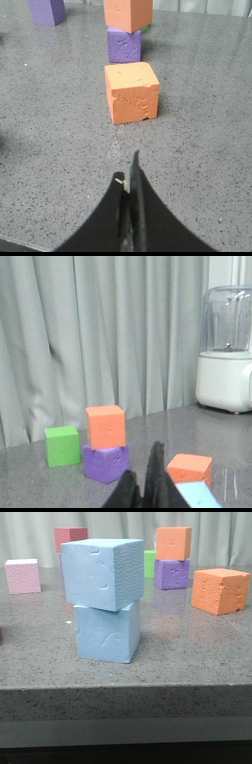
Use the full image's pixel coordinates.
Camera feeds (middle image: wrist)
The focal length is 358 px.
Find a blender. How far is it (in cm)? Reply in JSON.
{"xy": [236, 347], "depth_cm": 107.1}
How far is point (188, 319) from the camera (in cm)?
112.0
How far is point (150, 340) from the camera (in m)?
1.013
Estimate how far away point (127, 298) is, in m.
0.920
